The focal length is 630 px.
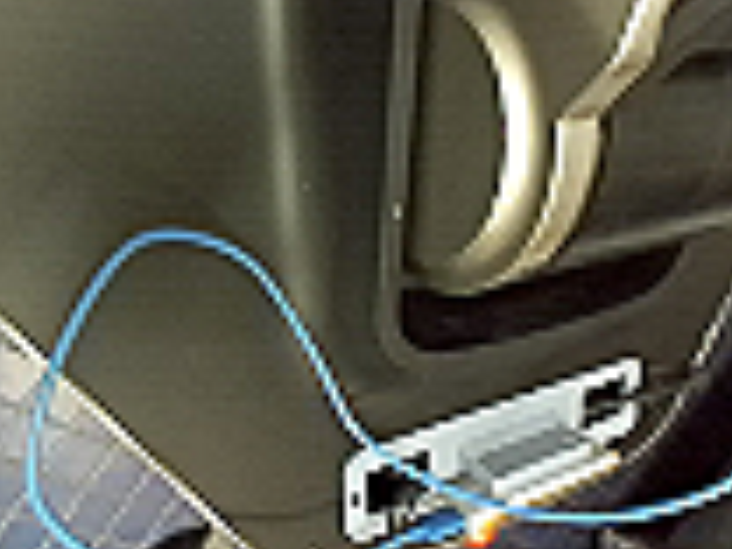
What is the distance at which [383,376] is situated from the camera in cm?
30.7

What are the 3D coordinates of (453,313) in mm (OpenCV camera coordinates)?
(45, 20, 333)

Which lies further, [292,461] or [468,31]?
[292,461]

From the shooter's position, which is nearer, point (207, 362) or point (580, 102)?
point (580, 102)

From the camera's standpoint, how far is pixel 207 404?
0.26m

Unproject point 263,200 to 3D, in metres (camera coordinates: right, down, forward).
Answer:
(-0.042, -0.030, 0.255)

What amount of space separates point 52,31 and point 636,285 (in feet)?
1.04

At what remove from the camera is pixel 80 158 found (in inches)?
8.42

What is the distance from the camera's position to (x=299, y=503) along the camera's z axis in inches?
11.99

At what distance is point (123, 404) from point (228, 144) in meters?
0.11

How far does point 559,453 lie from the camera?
1.182ft

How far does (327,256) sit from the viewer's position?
0.27 meters

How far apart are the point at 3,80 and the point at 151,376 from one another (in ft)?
0.39

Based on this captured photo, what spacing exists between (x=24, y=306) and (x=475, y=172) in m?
0.17

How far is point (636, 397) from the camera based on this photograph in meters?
0.42

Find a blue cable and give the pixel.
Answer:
(165, 235)

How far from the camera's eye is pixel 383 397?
315 millimetres
